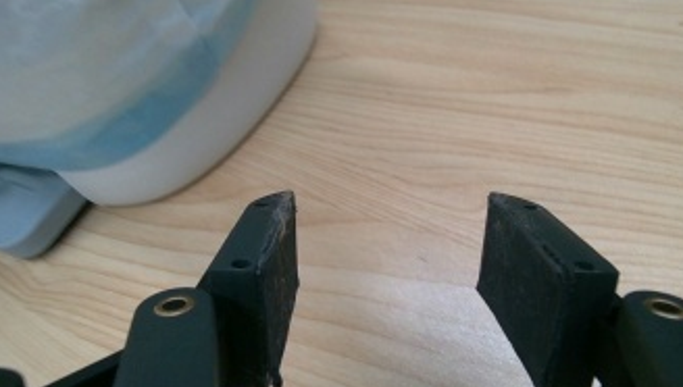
depth of the spot at pixel column 244, row 265
1) 0.08 metres 2) 0.05 metres

1

depth of the spot at pixel column 146, row 148
1) 0.08 metres 2) 0.02 metres 3) 0.04 metres 4) 0.18 metres

4

depth of the spot at pixel column 565, row 371
1) 0.28 metres 2) 0.14 metres 3) 0.53 metres 4) 0.07 metres

4

depth of the spot at pixel column 146, row 336
1) 0.06 metres 2) 0.28 metres 3) 0.13 metres 4) 0.60 metres

1

depth of the spot at pixel column 434, row 50
1) 0.04 metres 2) 0.13 metres 3) 0.07 metres 4) 0.24 metres

4

depth of the spot at pixel column 502, row 352
1) 0.14 metres 2) 0.07 metres 3) 0.27 metres 4) 0.03 metres

1

